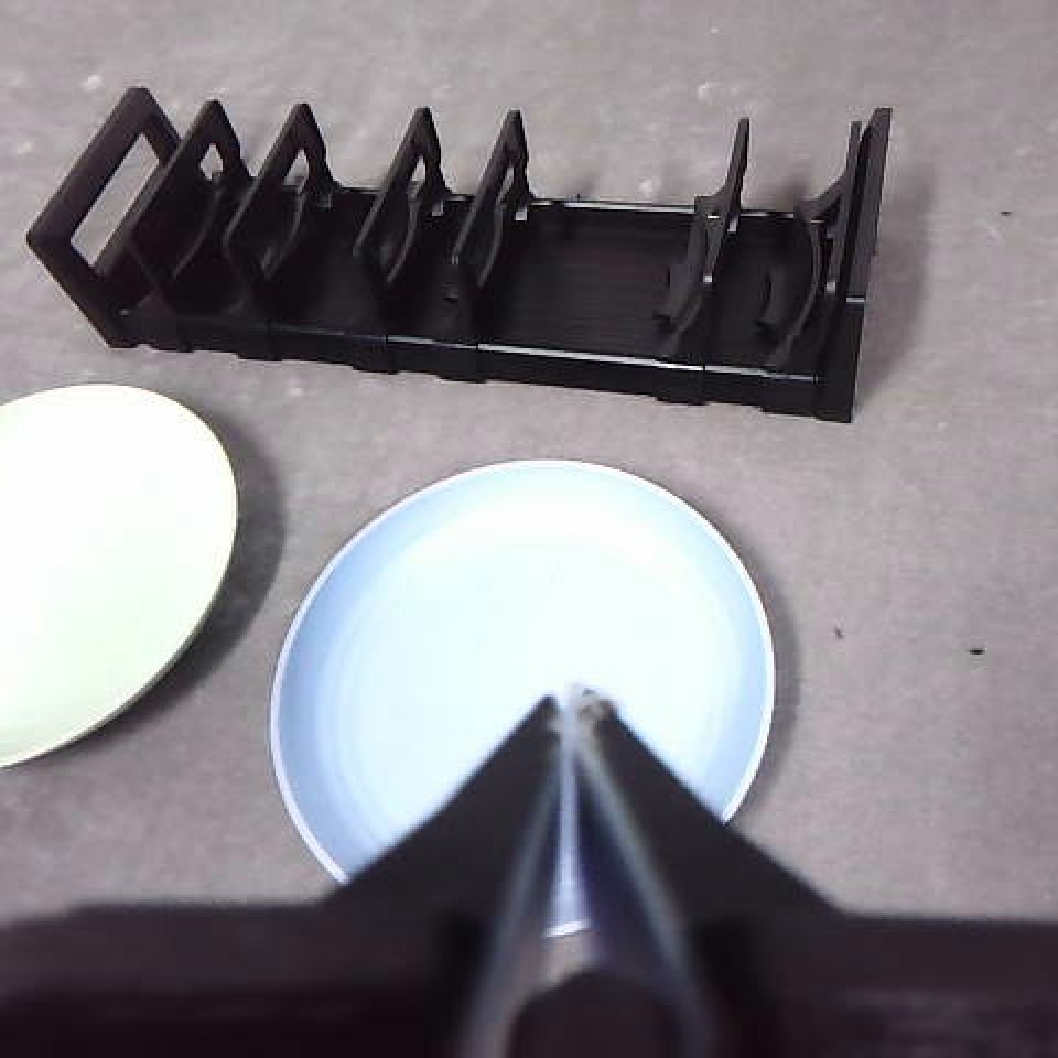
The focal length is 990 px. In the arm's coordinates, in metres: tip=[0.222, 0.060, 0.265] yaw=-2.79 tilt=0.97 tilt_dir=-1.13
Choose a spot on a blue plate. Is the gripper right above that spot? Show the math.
Blue plate: pixel (523, 583)
Spot straight below the gripper: (669, 1013)
Offset right in the picture ≈ -0.057 m
Offset up in the picture ≈ 0.170 m
Picture right, in the arm's axes = (cos(yaw), sin(yaw)) = (cos(-2.79), sin(-2.79)) = (-0.939, -0.344)
Picture up, in the arm's axes = (-sin(yaw), cos(yaw)) = (0.344, -0.939)
Move = offset right × picture right + offset up × picture up = -0.057 × (-0.939, -0.344) + 0.170 × (0.344, -0.939) = (0.112, -0.140) m
New position = tip + move = (0.222, 0.060) + (0.112, -0.140) = (0.334, -0.080) m
Distance to move = √(0.112² + (-0.140)²) = 0.179 m
Lined up (within 0.02 m)? 0.179 ≥ 0.02, so no
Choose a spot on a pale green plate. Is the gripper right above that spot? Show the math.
Pale green plate: pixel (47, 552)
Spot straight below the gripper: (669, 1013)
Offset right in the picture ≈ -0.291 m
Offset up in the picture ≈ 0.205 m
Picture right, in the arm's axes = (cos(yaw), sin(yaw)) = (cos(-2.79), sin(-2.79)) = (-0.939, -0.344)
Picture up, in the arm's axes = (-sin(yaw), cos(yaw)) = (0.344, -0.939)
Move = offset right × picture right + offset up × picture up = -0.291 × (-0.939, -0.344) + 0.205 × (0.344, -0.939) = (0.344, -0.092) m
New position = tip + move = (0.222, 0.060) + (0.344, -0.092) = (0.566, -0.032) m
Distance to move = √(0.344² + (-0.092)²) = 0.356 m
Lined up (within 0.02 m)? 0.356 ≥ 0.02, so no
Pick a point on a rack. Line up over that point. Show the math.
Rack: pixel (713, 298)
Spot straight below the gripper: (669, 1013)
Offset right in the picture ≈ 0.034 m
Offset up in the picture ≈ 0.284 m
Picture right, in the arm's axes = (cos(yaw), sin(yaw)) = (cos(-2.79), sin(-2.79)) = (-0.939, -0.344)
Picture up, in the arm's axes = (-sin(yaw), cos(yaw)) = (0.344, -0.939)
Move = offset right × picture right + offset up × picture up = 0.034 × (-0.939, -0.344) + 0.284 × (0.344, -0.939) = (0.066, -0.278) m
New position = tip + move = (0.222, 0.060) + (0.066, -0.278) = (0.288, -0.218) m
Distance to move = √(0.066² + (-0.278)²) = 0.286 m
Lined up already (within 0.02 m)? 0.286 ≥ 0.02, so no
